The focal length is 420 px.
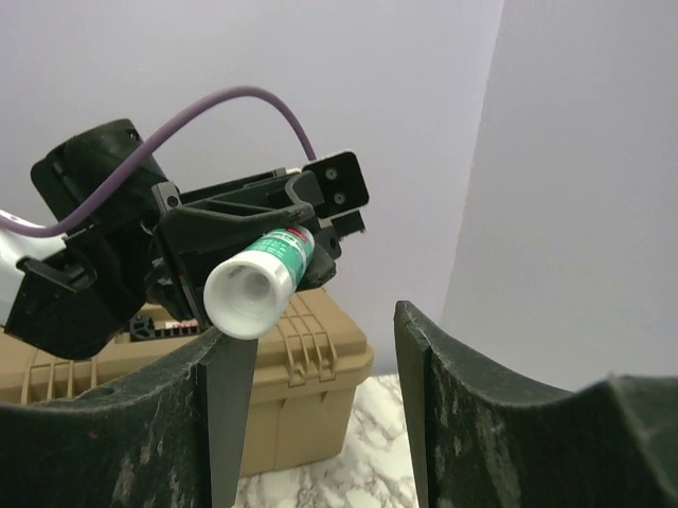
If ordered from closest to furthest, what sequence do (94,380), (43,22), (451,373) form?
1. (451,373)
2. (94,380)
3. (43,22)

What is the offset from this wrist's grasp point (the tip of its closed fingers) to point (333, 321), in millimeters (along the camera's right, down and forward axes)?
(-7, 67, 412)

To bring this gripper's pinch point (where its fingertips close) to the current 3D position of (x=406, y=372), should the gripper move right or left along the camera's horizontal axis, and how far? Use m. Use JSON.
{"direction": "right", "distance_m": 0.024}

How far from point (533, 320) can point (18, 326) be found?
641mm

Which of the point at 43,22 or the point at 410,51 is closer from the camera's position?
the point at 43,22

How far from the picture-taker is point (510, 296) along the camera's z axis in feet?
2.300

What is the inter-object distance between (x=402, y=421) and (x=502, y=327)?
0.238m

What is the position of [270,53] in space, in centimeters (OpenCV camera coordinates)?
(-10.6, -30.1, 60.8)

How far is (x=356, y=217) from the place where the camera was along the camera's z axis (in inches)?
11.86

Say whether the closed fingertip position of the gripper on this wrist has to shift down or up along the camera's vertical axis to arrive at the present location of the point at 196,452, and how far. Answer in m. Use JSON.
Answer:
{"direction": "down", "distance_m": 0.021}

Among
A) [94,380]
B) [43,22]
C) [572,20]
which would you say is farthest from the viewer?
[572,20]

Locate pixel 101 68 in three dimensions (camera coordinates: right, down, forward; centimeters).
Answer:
(-32.4, -25.4, 55.2)

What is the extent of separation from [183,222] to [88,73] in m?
0.511

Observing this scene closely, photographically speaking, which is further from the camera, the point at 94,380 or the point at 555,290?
the point at 555,290

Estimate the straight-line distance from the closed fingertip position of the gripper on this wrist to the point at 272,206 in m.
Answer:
0.100

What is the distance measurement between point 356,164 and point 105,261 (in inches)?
7.16

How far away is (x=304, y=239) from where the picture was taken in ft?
0.466

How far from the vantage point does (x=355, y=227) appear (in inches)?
11.92

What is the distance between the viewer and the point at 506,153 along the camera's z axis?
2.302 ft

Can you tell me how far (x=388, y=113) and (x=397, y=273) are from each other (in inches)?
11.86

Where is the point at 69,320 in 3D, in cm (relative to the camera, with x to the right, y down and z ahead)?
(-18.6, 4.3, 28.0)

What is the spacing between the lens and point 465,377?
80 mm

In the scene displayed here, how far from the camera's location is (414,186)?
2.498 ft

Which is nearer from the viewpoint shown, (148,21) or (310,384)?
(310,384)

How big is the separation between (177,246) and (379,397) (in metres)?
0.647

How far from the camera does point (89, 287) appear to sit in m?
0.274

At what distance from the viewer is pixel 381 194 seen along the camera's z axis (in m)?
0.746
